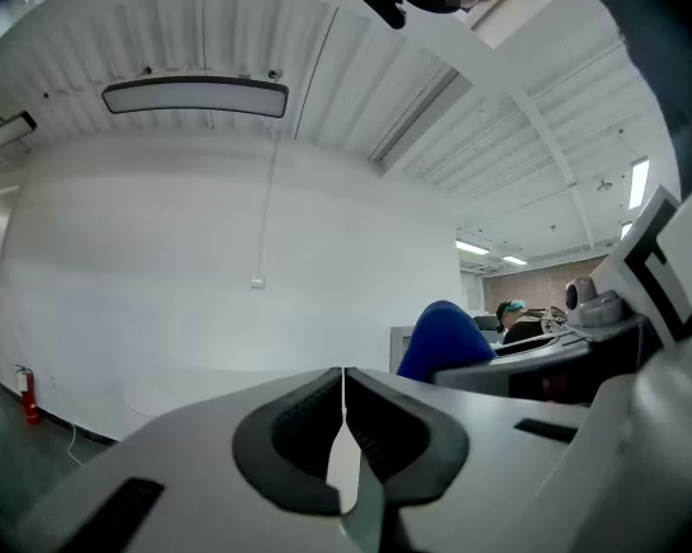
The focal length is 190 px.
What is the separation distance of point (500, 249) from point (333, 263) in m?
4.228

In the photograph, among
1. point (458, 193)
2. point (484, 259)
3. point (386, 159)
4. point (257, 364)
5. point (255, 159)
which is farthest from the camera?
point (484, 259)

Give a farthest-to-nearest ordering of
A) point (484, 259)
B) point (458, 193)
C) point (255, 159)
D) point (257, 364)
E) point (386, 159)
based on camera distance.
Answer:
point (484, 259), point (458, 193), point (386, 159), point (255, 159), point (257, 364)

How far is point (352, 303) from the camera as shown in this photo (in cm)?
138.5

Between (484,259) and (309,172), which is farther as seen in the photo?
(484,259)

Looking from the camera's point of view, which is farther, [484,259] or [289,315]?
[484,259]

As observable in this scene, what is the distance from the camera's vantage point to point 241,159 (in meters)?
1.228

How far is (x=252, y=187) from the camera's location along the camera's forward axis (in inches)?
48.67

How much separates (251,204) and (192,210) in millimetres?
410

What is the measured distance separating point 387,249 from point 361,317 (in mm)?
603

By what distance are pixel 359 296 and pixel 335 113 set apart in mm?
1430

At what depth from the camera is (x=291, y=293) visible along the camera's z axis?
123.5 cm

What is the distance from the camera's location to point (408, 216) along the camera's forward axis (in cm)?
175.9

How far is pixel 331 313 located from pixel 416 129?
1547 millimetres

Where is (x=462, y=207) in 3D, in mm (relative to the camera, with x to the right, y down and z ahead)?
(1676, -985, 2447)

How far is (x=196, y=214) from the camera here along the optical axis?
3.479 ft

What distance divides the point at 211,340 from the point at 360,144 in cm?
192.5

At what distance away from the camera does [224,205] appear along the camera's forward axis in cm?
114.4

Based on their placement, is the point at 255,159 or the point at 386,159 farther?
the point at 386,159

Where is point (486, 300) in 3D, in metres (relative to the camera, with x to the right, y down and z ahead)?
(4.443, 0.769, 5.309)

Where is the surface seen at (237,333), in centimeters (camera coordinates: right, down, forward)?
(-66.6, 35.4, 106.2)

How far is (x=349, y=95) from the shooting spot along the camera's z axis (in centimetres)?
106.0

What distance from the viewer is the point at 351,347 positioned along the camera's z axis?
132.4cm
